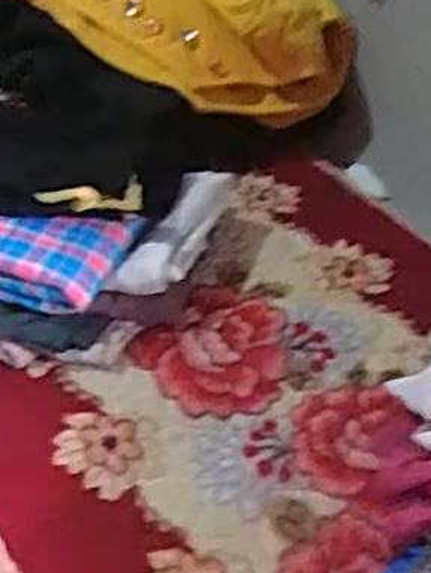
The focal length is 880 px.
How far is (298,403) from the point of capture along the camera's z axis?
743 mm

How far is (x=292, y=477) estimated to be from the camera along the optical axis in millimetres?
685

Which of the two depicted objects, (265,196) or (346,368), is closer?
(346,368)

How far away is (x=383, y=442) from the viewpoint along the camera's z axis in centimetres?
69.8

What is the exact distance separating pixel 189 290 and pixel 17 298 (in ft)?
0.552

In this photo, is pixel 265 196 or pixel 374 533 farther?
pixel 265 196

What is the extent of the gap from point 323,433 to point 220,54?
1.451 feet

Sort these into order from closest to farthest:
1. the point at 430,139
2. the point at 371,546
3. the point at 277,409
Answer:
the point at 371,546 < the point at 277,409 < the point at 430,139

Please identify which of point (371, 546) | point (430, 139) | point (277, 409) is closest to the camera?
point (371, 546)

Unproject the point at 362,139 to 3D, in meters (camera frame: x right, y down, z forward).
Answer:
(0.163, -0.162, 0.958)

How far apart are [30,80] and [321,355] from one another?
562mm

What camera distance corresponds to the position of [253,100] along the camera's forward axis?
96.0 centimetres

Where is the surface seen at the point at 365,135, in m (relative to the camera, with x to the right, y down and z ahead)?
(0.166, -0.167, 0.954)

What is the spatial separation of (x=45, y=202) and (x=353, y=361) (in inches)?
12.13

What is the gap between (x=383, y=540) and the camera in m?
0.637

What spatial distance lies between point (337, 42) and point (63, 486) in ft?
1.739

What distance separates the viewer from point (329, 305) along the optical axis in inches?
32.34

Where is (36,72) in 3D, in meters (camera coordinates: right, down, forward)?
(-0.222, -0.268, 1.100)

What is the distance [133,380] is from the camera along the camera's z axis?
30.14 inches

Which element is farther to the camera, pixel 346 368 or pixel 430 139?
pixel 430 139

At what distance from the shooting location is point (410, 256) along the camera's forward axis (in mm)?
854

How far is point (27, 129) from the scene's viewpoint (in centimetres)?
87.2

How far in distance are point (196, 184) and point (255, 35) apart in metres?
0.178
